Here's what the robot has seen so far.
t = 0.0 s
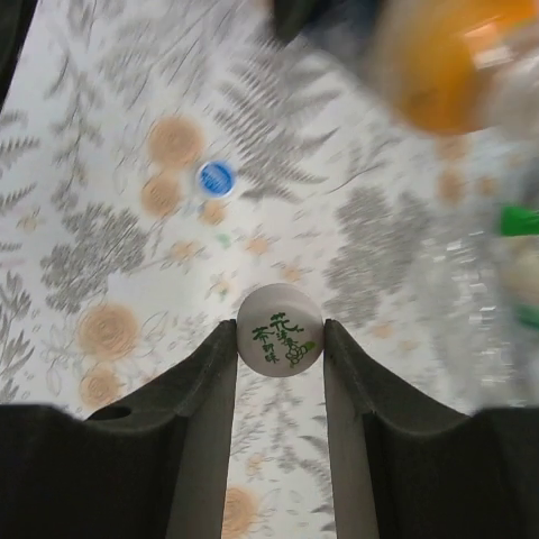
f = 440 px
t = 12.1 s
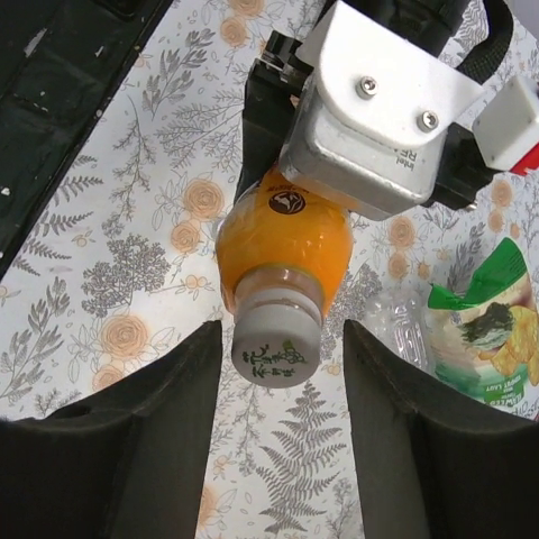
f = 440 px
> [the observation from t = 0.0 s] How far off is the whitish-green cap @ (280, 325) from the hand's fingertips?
0.3 inches.
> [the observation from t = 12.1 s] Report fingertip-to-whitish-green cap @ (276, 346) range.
0.4 inches.
